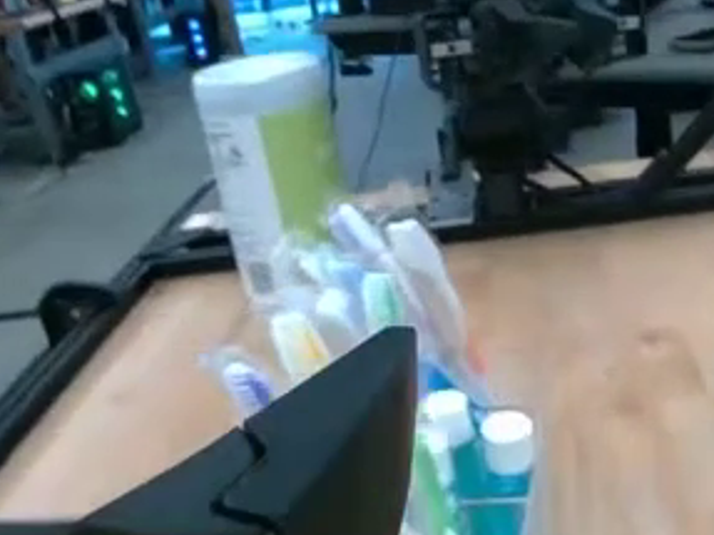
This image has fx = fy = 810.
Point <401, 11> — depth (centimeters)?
Approximately 129.0 centimeters.
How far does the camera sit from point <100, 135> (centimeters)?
Approximately 492.3 centimeters.
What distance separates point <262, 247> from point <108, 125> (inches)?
Approximately 176.2 inches.
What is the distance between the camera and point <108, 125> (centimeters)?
Approximately 490.2 centimeters.
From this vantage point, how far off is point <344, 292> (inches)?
Approximately 14.2 inches.
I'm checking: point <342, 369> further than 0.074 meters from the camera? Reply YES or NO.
YES.
